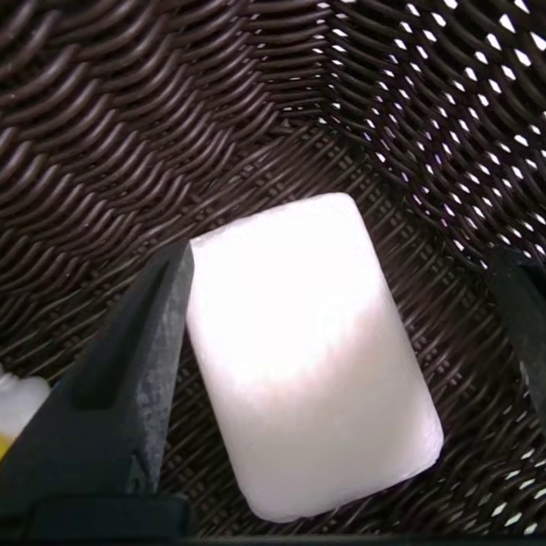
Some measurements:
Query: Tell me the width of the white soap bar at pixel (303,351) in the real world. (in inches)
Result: Roughly 2 in
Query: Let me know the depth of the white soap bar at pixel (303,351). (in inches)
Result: Roughly 6 in
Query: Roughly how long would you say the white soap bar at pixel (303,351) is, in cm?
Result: Roughly 9 cm
